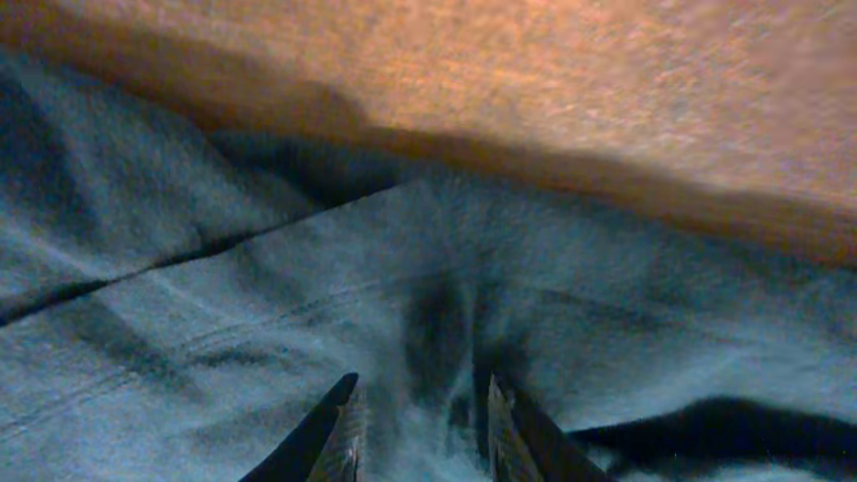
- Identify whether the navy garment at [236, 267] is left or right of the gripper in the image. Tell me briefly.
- Easy: left.
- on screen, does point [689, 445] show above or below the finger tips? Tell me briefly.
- Point [689, 445] appears below the finger tips in the image.
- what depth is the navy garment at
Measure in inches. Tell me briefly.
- Looks like 4.5 inches.
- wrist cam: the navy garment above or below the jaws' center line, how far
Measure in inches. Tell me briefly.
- Estimate: 0.6 inches up.
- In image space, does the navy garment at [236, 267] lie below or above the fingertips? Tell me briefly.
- In the photo, the navy garment at [236, 267] is above the fingertips.
